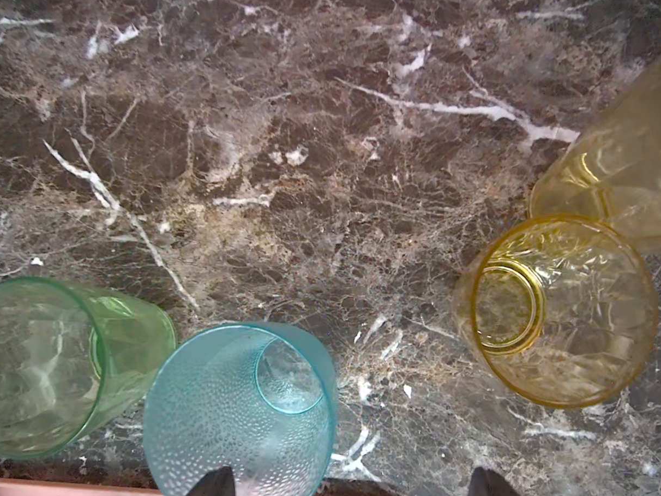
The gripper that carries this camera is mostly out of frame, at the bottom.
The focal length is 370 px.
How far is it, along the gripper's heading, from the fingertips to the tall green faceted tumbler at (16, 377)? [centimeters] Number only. 10.2
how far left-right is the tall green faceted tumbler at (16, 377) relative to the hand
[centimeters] left 18.4
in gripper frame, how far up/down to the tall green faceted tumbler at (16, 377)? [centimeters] down 5.0
